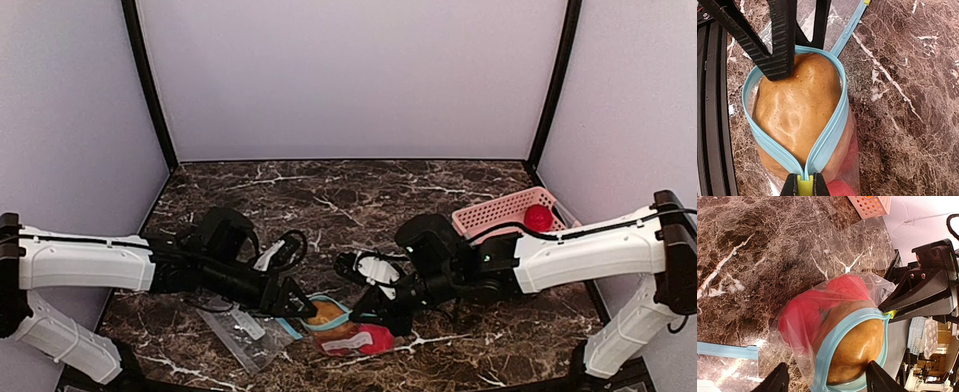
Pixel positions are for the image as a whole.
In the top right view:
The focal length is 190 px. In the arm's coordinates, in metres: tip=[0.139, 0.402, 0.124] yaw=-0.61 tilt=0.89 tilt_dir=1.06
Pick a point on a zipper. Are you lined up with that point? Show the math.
Zipper: pixel (829, 130)
Where the gripper would land if it went straight down: (805, 181)
Gap right in the picture ~ 0.013 m
Gap up in the picture ~ 0.026 m
Picture right, in the arm's axes = (cos(yaw), sin(yaw)) = (cos(-0.61), sin(-0.61)) = (0.820, -0.573)
Picture up, in the arm's axes = (-sin(yaw), cos(yaw)) = (0.573, 0.820)
Move = gap right * picture right + gap up * picture up = 0.013 * (0.820, -0.573) + 0.026 * (0.573, 0.820) = (0.026, 0.014) m
New position = tip + move = (0.139, 0.402) + (0.026, 0.014) = (0.165, 0.416) m
Distance to move = sqrt(0.026**2 + 0.014**2) = 0.030 m
Lined up (within 0.02 m)? 0.030 >= 0.02, so no
